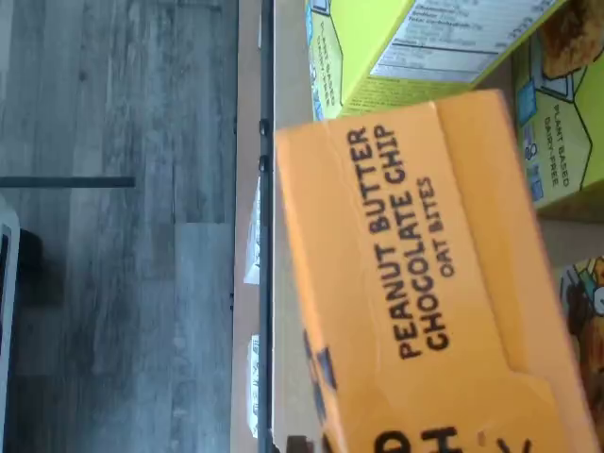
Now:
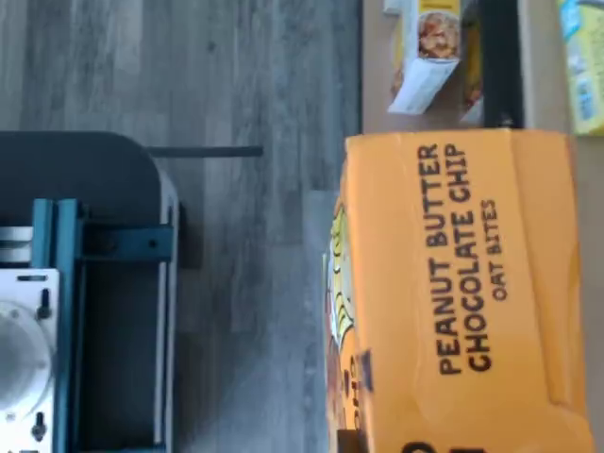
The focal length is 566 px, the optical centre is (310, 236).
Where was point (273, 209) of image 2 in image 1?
[143, 242]
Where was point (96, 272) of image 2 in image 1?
out of view
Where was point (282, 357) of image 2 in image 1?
[148, 399]
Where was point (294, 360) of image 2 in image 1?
[162, 402]
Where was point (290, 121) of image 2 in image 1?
[164, 152]
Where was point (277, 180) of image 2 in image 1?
[150, 212]
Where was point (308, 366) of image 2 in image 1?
[176, 407]
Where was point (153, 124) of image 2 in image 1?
[15, 152]
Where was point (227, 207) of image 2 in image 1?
[94, 239]
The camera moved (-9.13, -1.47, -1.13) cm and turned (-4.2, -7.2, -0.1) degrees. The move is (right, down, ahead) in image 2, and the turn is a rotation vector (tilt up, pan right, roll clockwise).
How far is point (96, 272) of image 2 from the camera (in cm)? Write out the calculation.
Same point in image 1: out of view, so can't triangulate
Depth: about 65.5 cm
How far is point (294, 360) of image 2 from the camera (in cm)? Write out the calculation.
Same point in image 1: (162, 402)
Lens distortion: small
With the camera's turn undone = (162, 402) rotated by (4.2, 7.2, 0.1) degrees = (238, 354)
Parallax in x = 238 - 294 = -56 px
Pixels from centre = 238 - 310 = -72 px
Depth = (focal length * move right - pixels from centre * move ahead) / parallax = (566 * (-9.13) - (-72) * (-1.13)) / (-56) = (-5167.58 - 81.36) / (-56) = -5248.94 / (-56) = 93.7 cm
